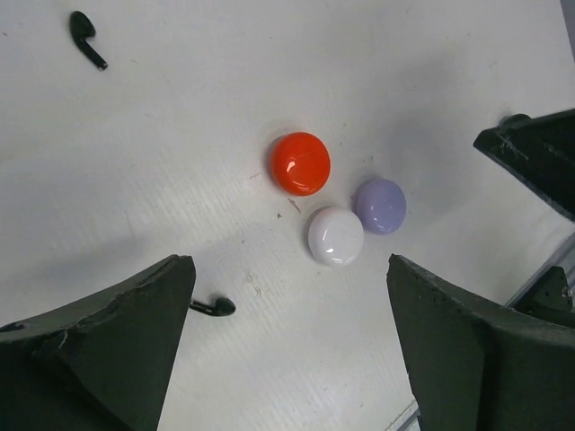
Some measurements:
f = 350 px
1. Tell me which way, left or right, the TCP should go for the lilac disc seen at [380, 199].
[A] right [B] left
A
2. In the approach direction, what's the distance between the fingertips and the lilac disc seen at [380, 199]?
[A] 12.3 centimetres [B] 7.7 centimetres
A
